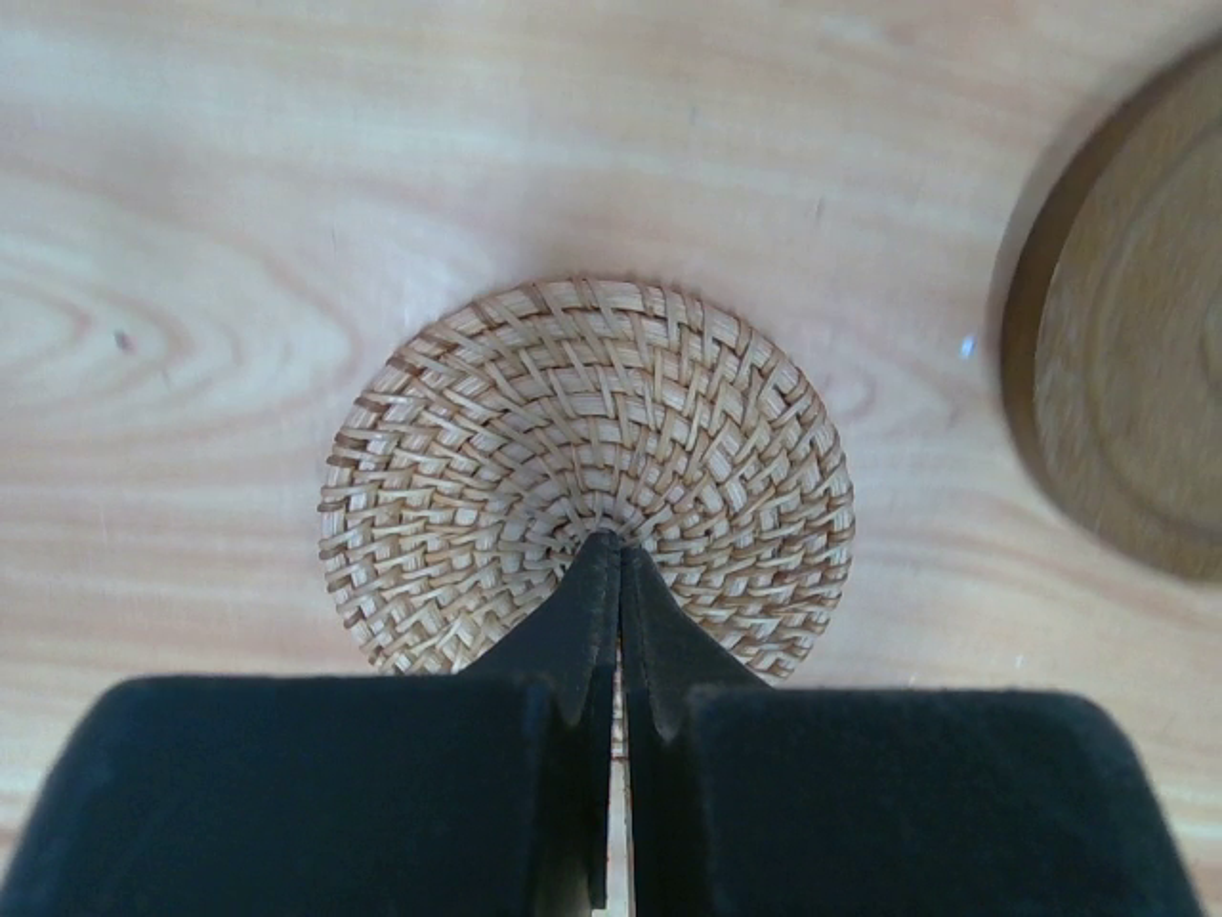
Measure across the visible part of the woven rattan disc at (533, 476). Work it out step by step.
Real span ≈ 10.2 cm
Endpoints: (329, 473), (849, 481)
Apparent span = √((849 − 329)² + (481 − 473)²) = 520 px
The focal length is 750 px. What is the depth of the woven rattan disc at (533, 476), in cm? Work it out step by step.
Depth = focal length × real span / apparent span = 750 × 10.2 / 520 = 14.7 cm
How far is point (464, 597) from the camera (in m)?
0.149
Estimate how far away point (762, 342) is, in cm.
14.2
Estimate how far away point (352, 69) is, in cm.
12.4
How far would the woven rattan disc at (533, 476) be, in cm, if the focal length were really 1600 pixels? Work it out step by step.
Depth = focal length × real span / apparent span = 1600 × 10.2 / 520 = 31.4 cm
